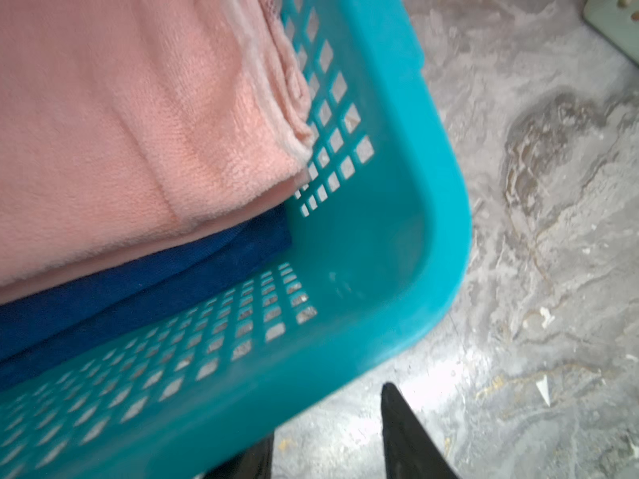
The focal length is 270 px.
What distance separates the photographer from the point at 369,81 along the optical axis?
7.5cm

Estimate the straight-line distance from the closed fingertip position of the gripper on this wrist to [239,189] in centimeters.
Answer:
8.2

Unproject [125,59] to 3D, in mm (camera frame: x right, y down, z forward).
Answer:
(-80, -69, 115)

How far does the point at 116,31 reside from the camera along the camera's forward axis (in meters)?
0.116

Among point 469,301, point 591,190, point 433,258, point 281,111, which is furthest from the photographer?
point 591,190

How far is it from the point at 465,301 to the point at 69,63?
24.2 cm

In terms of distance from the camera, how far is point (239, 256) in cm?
15.3

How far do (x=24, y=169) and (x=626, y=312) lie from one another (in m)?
0.378

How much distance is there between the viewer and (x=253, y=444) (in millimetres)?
63

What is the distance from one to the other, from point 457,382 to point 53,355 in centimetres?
23.7

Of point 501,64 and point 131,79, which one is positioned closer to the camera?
point 131,79

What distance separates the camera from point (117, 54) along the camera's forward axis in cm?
11.6

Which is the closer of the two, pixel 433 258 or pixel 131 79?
pixel 433 258

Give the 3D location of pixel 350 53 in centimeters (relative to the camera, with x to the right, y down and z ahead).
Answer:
(0.9, -5.1, 7.9)

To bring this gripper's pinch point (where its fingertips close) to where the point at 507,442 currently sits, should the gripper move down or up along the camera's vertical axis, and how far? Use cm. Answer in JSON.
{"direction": "down", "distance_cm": 8.0}

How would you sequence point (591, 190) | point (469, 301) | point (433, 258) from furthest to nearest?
1. point (591, 190)
2. point (469, 301)
3. point (433, 258)

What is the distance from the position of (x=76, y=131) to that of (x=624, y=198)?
0.359m

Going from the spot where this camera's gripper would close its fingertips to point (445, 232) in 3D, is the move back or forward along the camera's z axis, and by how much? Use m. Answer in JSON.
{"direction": "back", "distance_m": 0.022}

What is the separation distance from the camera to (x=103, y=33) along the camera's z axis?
11.6 centimetres

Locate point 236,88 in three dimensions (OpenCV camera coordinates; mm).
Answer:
(-31, -53, 103)

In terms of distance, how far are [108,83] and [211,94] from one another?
0.045 metres

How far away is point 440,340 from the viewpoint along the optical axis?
179 mm

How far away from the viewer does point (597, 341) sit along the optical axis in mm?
196

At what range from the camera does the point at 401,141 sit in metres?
0.072

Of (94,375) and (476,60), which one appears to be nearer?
(94,375)

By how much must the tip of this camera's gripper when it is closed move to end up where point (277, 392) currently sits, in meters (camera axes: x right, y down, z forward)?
(-0.011, -0.021, -0.033)
